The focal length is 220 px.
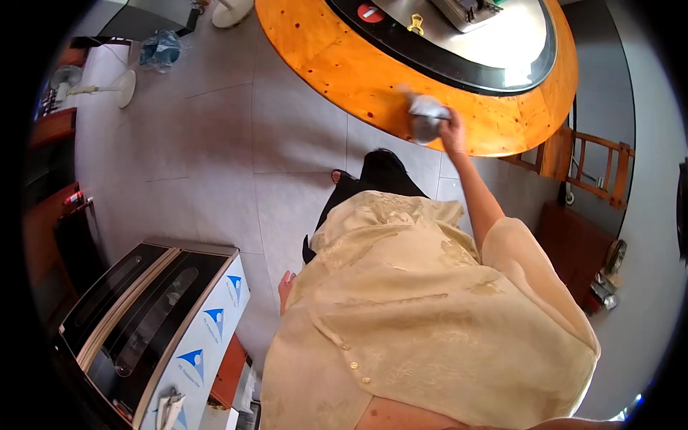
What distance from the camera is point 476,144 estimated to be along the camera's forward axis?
0.591 meters

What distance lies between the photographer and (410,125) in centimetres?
54.3

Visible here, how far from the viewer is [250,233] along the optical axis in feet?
4.629

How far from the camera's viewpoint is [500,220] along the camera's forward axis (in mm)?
335

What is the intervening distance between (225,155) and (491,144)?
1.448 m

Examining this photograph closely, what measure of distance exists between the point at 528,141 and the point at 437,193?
0.805 metres

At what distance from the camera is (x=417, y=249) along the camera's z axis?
0.775 feet

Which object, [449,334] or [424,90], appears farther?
[424,90]

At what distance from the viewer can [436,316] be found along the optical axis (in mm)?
165

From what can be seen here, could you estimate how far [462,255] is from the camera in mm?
242

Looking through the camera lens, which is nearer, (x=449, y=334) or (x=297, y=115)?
(x=449, y=334)

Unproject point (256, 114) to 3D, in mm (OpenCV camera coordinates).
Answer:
(-616, -598, 1146)

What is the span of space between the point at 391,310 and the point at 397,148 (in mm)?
1216

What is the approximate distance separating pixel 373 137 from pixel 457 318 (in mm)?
1217

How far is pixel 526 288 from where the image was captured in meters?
0.160

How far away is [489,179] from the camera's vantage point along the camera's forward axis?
1367 millimetres

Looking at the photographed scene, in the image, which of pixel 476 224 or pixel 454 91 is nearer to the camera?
pixel 476 224

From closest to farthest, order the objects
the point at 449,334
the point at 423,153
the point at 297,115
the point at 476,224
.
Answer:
the point at 449,334
the point at 476,224
the point at 297,115
the point at 423,153

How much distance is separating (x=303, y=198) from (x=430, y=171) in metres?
0.810

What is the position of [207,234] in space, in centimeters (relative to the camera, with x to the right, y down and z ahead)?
(-113.1, 15.7, 136.9)

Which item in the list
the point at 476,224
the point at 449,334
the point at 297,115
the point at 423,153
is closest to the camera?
the point at 449,334

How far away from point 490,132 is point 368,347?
26.79 inches

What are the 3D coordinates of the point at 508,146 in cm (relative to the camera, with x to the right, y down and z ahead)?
(50.3, -22.3, 59.0)
